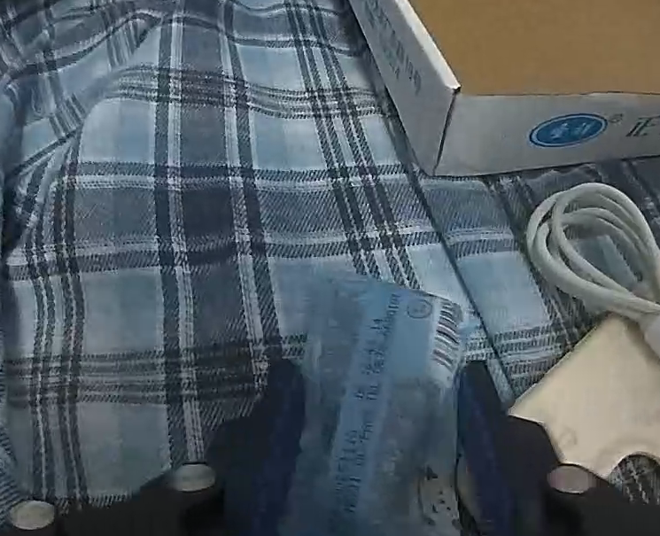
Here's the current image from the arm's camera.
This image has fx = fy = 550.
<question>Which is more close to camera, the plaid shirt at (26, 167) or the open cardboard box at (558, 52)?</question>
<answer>The nearer one is the plaid shirt.</answer>
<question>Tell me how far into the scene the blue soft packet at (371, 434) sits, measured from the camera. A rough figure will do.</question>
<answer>The camera is 10 centimeters from the blue soft packet at (371, 434).</answer>
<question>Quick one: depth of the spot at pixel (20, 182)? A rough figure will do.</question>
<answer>It's 17 centimeters away.</answer>
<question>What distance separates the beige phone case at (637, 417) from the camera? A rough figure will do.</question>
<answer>I'd say 12 centimeters.</answer>
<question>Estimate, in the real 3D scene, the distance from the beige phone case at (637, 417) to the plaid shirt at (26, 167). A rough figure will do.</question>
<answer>They're about 21 centimeters apart.</answer>
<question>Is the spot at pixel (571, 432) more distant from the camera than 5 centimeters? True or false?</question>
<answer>true</answer>
